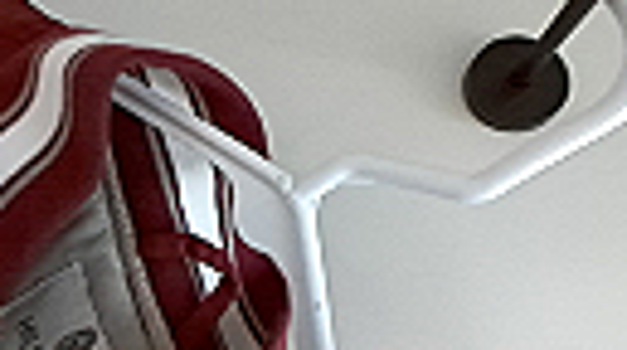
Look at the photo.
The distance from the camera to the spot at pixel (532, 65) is 7.8 inches.
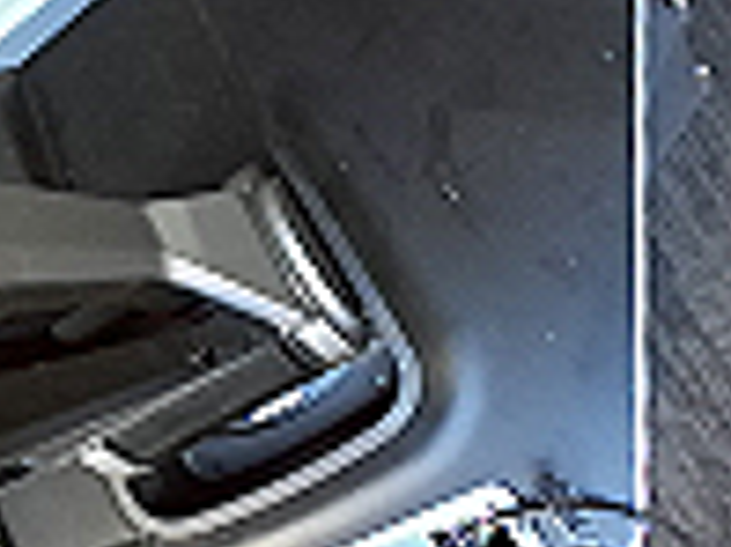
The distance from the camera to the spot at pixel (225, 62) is 19.0 inches.
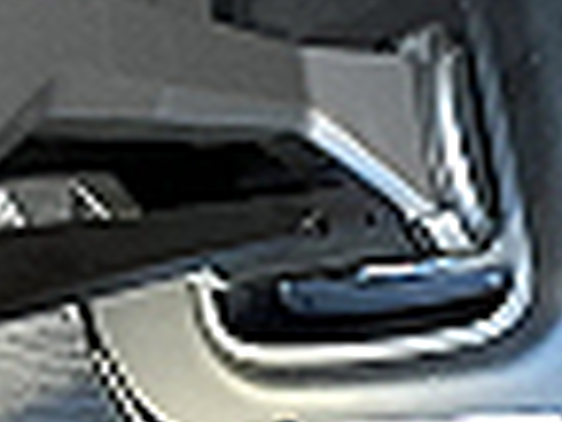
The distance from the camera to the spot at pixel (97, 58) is 6.9 inches.
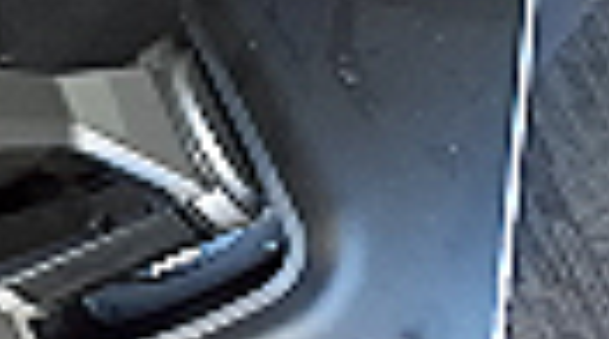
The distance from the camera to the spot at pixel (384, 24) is 15.9 inches.
